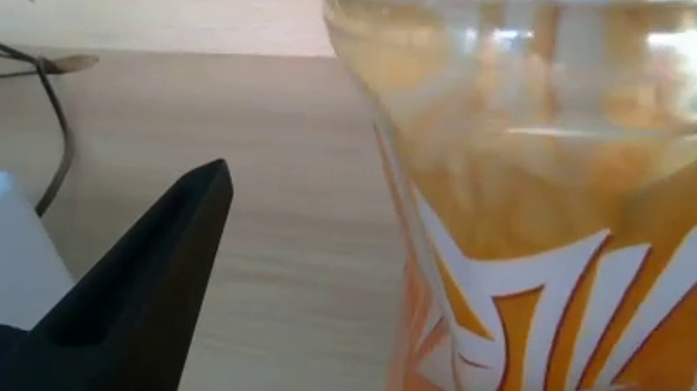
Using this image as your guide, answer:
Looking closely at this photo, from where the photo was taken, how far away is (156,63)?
0.516m

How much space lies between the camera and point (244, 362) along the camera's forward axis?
22.4cm

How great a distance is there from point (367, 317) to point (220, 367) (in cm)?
6.0

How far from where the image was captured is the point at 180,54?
0.531 m

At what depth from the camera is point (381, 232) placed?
285 millimetres

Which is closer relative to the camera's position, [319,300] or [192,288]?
[192,288]

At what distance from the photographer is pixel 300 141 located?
0.376 metres

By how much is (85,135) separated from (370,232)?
0.777 feet

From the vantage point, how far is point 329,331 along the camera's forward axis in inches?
9.19

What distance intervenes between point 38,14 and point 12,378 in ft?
1.879

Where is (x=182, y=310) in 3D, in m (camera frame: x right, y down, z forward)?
(-0.027, 0.019, 0.097)

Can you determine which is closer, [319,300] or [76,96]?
[319,300]

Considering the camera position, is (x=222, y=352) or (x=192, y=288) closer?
(x=192, y=288)

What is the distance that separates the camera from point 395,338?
0.226 m

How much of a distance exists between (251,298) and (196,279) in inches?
6.08

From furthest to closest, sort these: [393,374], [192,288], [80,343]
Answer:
[393,374]
[192,288]
[80,343]

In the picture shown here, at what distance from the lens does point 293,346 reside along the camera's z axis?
0.228 m

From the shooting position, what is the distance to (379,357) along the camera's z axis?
0.219 meters

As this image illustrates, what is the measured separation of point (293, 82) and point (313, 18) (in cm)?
6.3

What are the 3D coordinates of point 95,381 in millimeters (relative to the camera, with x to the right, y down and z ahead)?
(-30, 23, 72)

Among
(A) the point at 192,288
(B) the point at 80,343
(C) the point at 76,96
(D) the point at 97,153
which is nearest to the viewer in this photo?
(B) the point at 80,343

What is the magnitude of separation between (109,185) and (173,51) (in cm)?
22.1

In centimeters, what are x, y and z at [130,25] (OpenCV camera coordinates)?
(-19.3, -15.3, 53.4)
